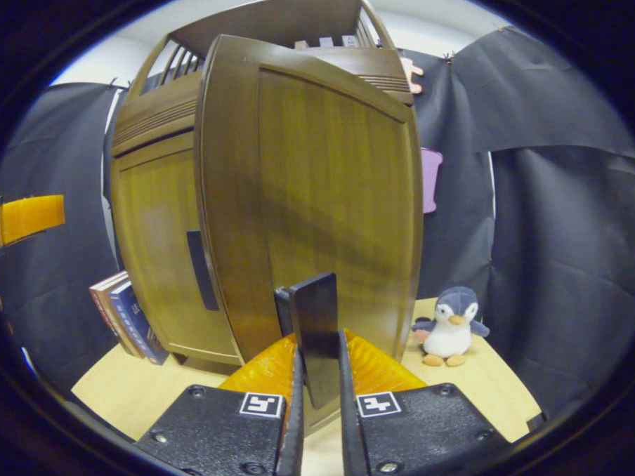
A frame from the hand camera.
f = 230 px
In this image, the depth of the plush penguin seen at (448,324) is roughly 0.350m.
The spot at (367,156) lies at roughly 0.193m from the camera.
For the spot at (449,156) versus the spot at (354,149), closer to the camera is the spot at (354,149).
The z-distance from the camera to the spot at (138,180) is 0.271m.
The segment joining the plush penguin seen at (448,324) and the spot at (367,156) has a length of 0.376m.
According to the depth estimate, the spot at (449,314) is 0.340m from the camera.
